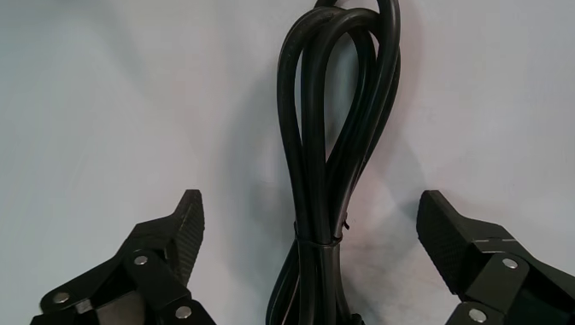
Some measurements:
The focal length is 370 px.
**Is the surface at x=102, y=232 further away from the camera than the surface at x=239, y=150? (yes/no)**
Yes

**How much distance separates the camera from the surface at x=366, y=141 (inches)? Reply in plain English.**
It's roughly 5.7 inches from the lens.

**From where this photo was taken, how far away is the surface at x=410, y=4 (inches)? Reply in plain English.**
Around 5.7 inches.

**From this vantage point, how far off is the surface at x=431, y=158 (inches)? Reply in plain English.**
It's 6.1 inches away.

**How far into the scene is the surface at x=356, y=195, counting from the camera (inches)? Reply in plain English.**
I'd say 6.7 inches.

